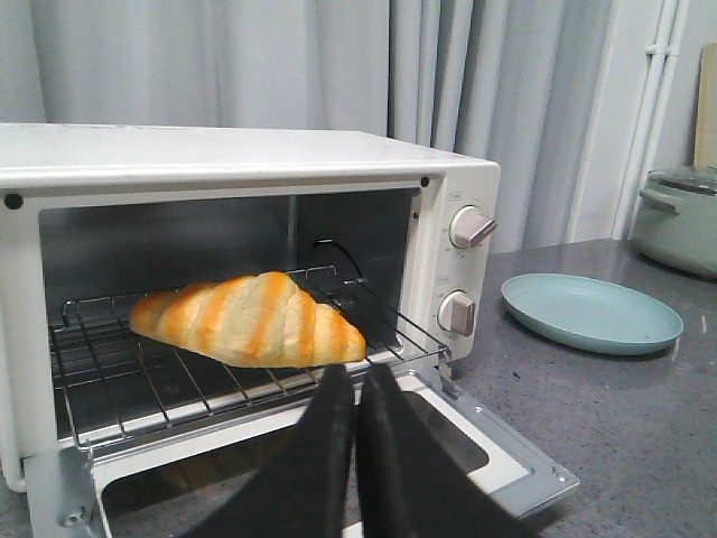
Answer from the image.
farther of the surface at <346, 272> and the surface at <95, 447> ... The surface at <346, 272>.
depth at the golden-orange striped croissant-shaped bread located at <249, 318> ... 344 millimetres.
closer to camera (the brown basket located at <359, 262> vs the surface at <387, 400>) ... Not in frame.
